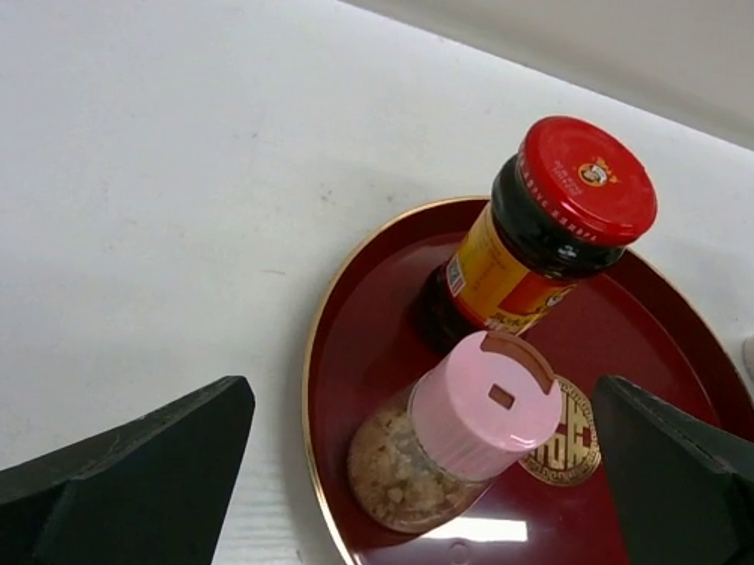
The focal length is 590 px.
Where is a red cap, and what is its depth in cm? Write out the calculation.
Pixel: (585, 178)
Edge pixels: (532, 126), (641, 234)
Apparent span = √((641 - 532)² + (234 - 126)²) = 153 px
True span ≈ 6.3 cm
Depth = focal length · true span / apparent span = 590 · 6.3 / 153 = 24.3 cm
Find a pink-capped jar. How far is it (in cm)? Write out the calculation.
Pixel: (430, 451)
Edge pixels: (414, 385), (492, 480)
Apparent span = √((492 - 414)² + (480 - 385)²) = 123 px
True span ≈ 4.6 cm
Depth = focal length · true span / apparent span = 590 · 4.6 / 123 = 22.1 cm
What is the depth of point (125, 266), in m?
0.29
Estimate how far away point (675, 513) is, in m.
0.10
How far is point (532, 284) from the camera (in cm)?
26.6
